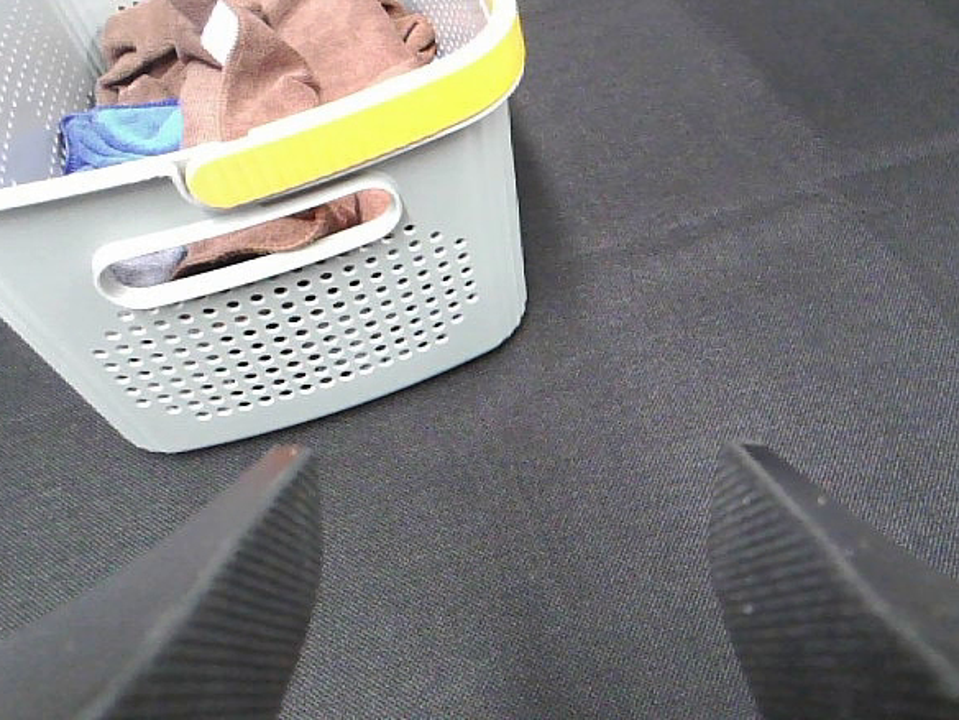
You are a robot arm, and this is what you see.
Which side of the image has the towel at (261, 30) in it, left or right?
1: right
2: left
2

To find the towel at (261, 30) in a copy of this photo flipped top-to-bottom, should you look on the right or left?
1: left
2: right
1

